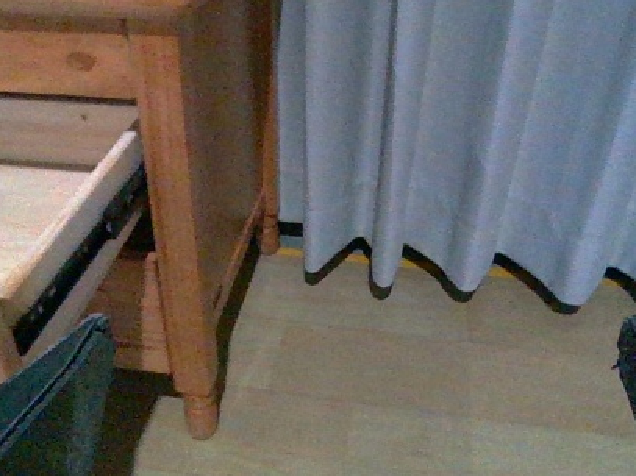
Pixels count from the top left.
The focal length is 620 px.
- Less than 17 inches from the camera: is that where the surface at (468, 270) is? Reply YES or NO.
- NO
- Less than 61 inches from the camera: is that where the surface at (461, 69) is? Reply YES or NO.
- YES
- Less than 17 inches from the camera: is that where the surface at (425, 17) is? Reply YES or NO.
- NO
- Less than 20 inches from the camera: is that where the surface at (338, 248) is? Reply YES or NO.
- NO
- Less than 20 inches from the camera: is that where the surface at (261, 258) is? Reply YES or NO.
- NO
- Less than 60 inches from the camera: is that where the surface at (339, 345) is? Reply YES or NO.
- YES
